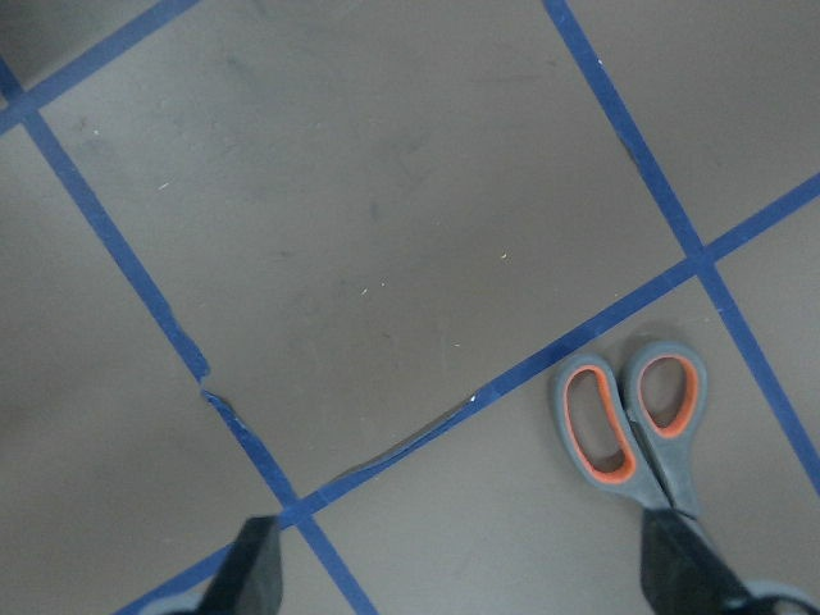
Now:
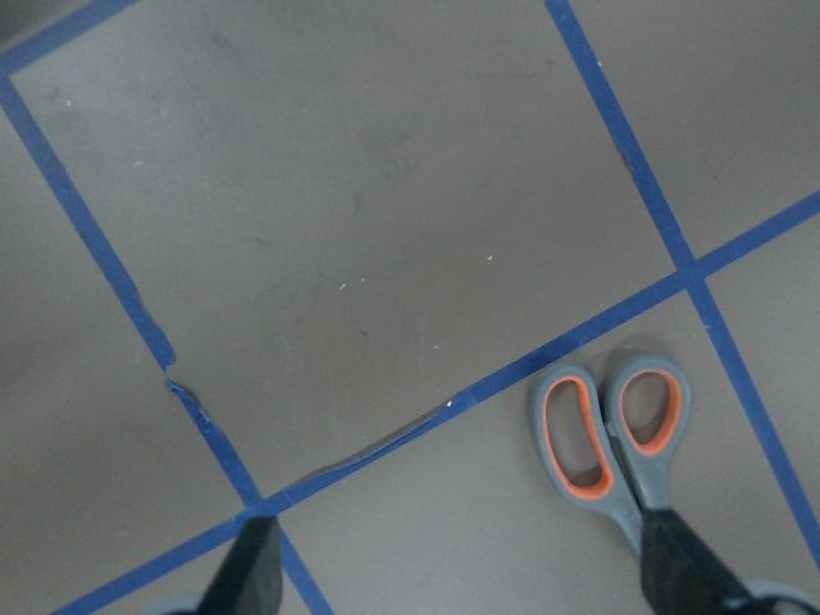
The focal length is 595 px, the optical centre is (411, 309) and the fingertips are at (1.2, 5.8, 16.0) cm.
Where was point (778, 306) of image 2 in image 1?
[788, 287]
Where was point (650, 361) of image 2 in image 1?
[665, 347]
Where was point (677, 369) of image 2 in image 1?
[692, 354]
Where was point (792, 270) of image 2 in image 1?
[800, 252]
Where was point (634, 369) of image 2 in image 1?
[651, 356]
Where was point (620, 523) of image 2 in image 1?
[645, 505]
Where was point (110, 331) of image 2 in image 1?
[146, 347]
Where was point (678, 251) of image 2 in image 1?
[687, 239]
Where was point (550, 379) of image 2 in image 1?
[569, 370]
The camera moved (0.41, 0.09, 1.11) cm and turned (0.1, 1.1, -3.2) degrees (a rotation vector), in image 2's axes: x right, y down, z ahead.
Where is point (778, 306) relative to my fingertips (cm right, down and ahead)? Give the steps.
In image 1: (788, 287)
Lens distortion: small
Corrected for the turn = (788, 287) rotated by (-0.1, -1.1, 3.2) degrees = (773, 309)
Disparity in x = 773 - 778 = -5 px, too small to triangulate
Depth ≈ 28.8 cm
Right of the camera = (x - centre x) · depth / focal length = (778 - 411) · 28.8 / 595 = 17.8 cm
Down from the camera = (y - centre y) · depth / focal length = (306 - 309) · 28.8 / 595 = -0.1 cm
From the fingertips = (right, down, depth) - fingertips = (17.8, -0.1, 28.8) - (1.2, 5.8, 16.0) = (16.6, -5.9, 12.8) cm
Would the fingertips close on that exact spot? no
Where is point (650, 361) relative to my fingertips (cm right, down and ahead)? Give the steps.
In image 1: (665, 347)
Lens distortion: small
Corrected for the turn = (665, 347) rotated by (-0.1, -1.1, 3.2) degrees = (649, 361)
Disparity in x = 649 - 650 = -1 px, too small to triangulate
Depth ≈ 27.9 cm
Right of the camera = (x - centre x) · depth / focal length = (650 - 411) · 27.9 / 595 = 11.2 cm
Down from the camera = (y - centre y) · depth / focal length = (361 - 309) · 27.9 / 595 = 2.4 cm
From the fingertips = (right, down, depth) - fingertips = (11.2, 2.4, 27.9) - (1.2, 5.8, 16.0) = (10.0, -3.4, 11.9) cm
Would the fingertips close on that exact spot? no
